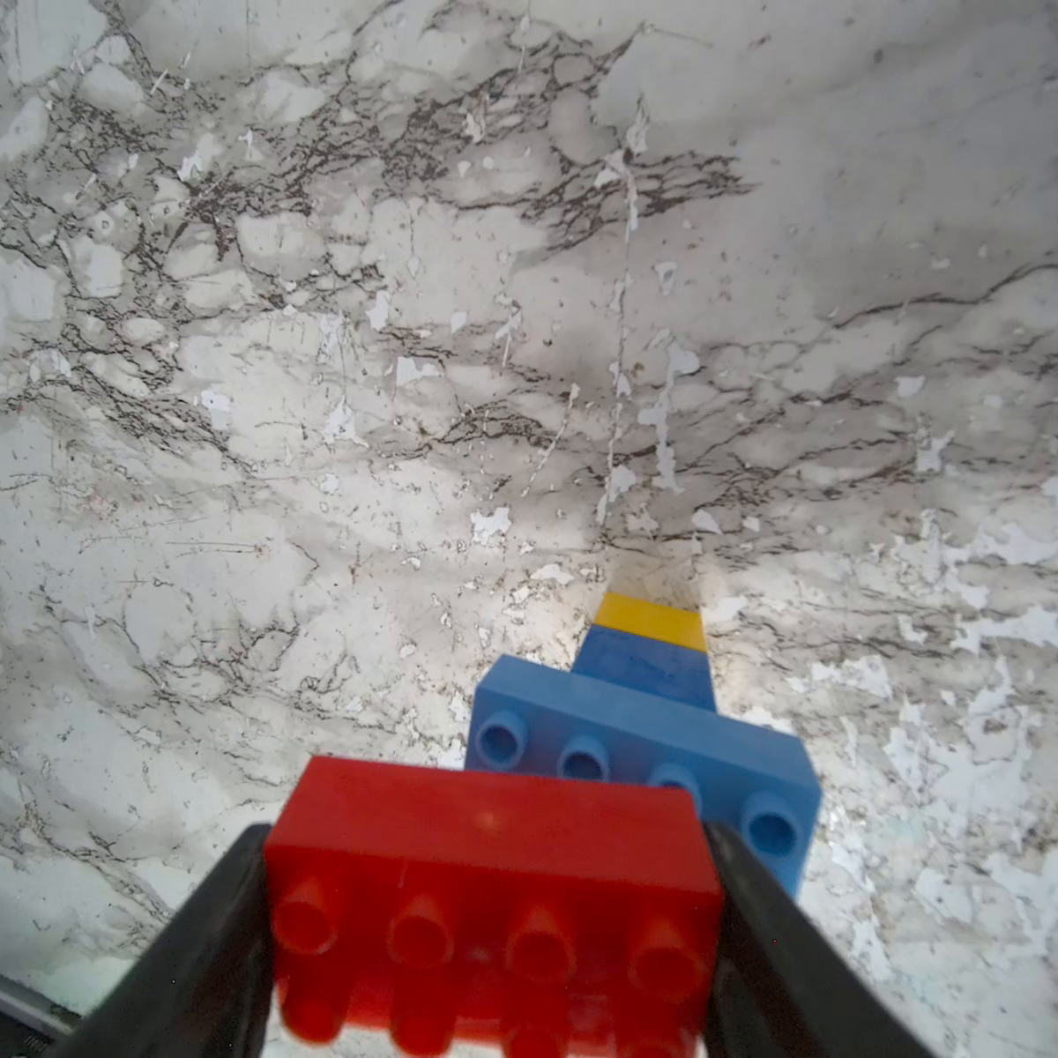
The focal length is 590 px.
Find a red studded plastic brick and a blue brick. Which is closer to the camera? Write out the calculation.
Red studded plastic brick: pixel (492, 909), depth ≈ 7.1 cm
Blue brick: pixel (568, 725), depth ≈ 10.3 cm
Comparison: 7.1 < 10.3
Closer to the camera: red studded plastic brick
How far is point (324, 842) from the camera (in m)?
0.072
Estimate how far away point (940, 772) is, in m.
0.180
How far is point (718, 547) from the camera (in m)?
0.192
